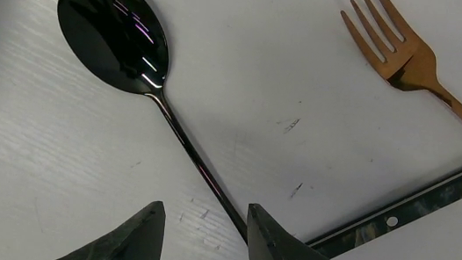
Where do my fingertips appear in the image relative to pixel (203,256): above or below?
Above
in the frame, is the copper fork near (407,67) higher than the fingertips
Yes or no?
Yes
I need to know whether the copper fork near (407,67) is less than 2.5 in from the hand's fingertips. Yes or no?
No
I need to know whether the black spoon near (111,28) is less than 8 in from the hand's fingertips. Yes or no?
Yes
